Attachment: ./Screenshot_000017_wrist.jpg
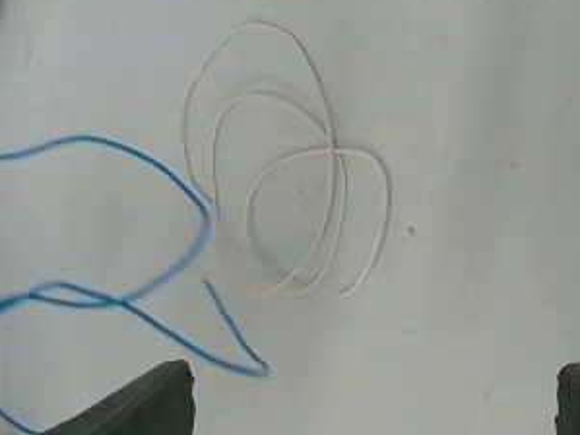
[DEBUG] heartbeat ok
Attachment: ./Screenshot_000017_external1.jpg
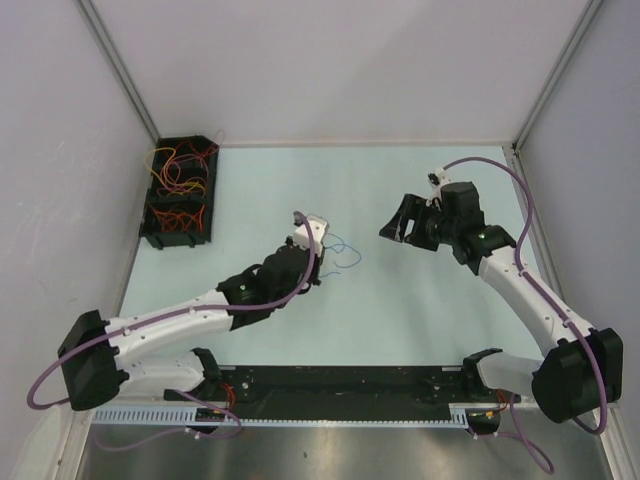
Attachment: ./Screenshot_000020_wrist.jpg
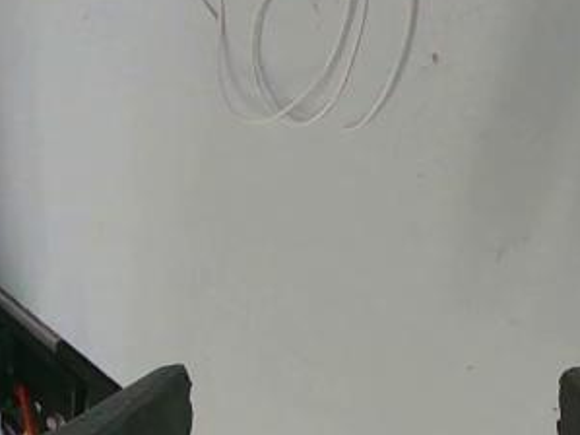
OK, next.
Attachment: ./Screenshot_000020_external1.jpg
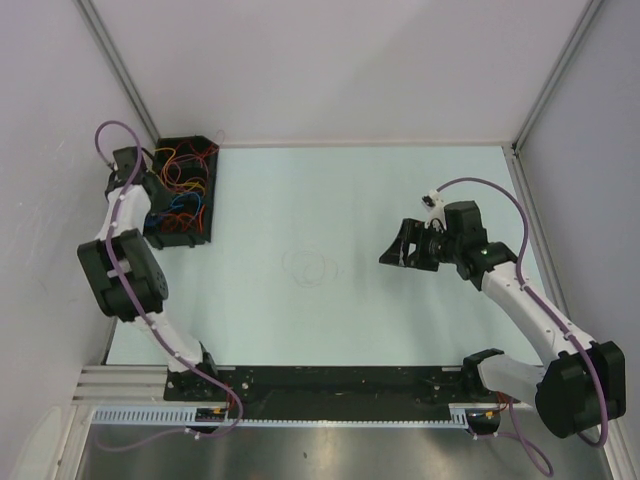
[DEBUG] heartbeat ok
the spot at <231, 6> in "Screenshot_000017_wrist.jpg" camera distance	42.3 centimetres.
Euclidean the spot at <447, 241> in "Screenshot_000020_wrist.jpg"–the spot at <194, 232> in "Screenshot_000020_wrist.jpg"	16.6 centimetres.
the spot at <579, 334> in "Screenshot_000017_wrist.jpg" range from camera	29.3 centimetres.
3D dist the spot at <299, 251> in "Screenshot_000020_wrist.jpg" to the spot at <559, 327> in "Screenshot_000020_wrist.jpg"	13.7 centimetres.
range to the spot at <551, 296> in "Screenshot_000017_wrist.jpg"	30.1 centimetres.
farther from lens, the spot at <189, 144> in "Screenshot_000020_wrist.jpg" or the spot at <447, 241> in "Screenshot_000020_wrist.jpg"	The spot at <189, 144> in "Screenshot_000020_wrist.jpg".
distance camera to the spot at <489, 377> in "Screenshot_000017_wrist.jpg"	32.1 centimetres.
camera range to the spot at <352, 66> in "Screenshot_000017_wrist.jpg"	36.9 centimetres.
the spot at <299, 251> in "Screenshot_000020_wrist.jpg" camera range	36.6 centimetres.
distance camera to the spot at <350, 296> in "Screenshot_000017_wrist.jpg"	37.3 centimetres.
